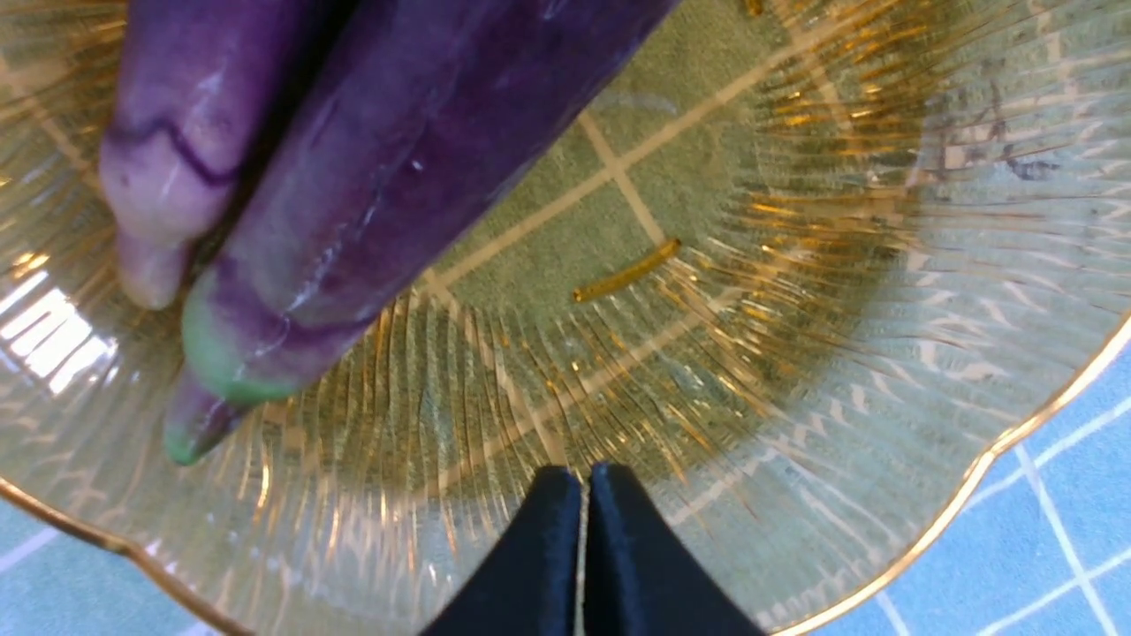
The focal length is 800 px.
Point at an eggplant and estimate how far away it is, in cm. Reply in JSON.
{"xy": [457, 82], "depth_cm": 13.5}
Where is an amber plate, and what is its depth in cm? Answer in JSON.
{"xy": [869, 148], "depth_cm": 18.0}
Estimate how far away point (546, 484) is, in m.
0.11
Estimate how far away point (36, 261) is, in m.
0.16
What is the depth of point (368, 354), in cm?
18.5
